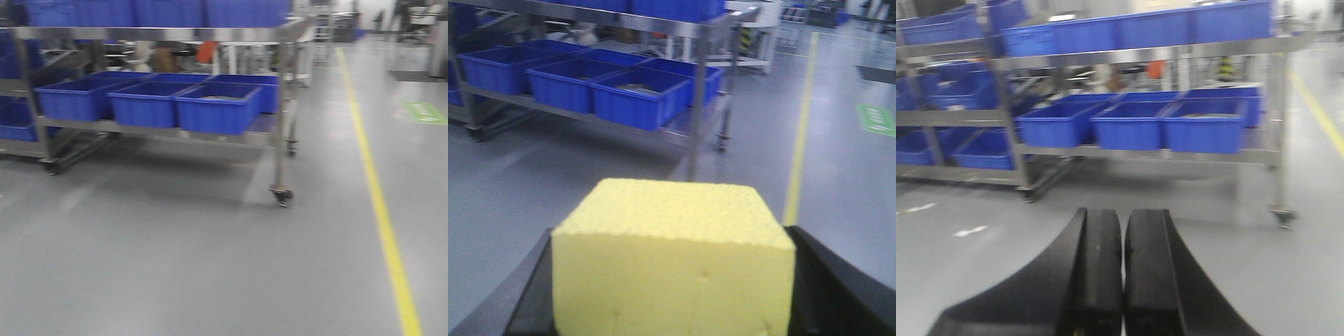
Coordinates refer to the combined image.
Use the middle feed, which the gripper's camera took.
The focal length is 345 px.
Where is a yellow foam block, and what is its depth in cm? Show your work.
Position in the image: (672, 259)
Opposite edges: (553, 257), (794, 257)
Span in pixels = 794 − 553 = 241 px
Real span ≈ 5.4 cm
Distance from the camera = focal length × real span ÷ span in pixels = 345 × 5.4 ÷ 241 = 7.7 cm
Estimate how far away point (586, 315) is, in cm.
8.2
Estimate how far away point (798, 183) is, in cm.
202.6
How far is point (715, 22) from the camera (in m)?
1.440
